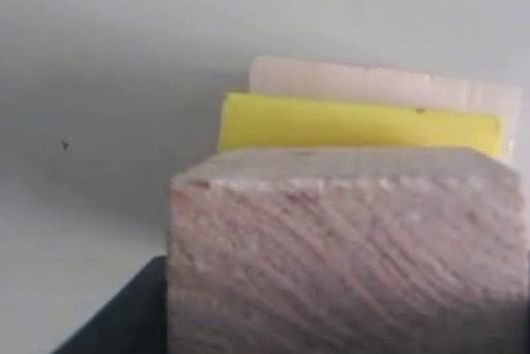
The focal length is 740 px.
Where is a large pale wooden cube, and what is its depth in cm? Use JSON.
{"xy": [351, 283], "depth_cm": 9.4}
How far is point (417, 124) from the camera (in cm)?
15.6
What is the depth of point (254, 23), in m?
0.306
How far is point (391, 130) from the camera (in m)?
0.157
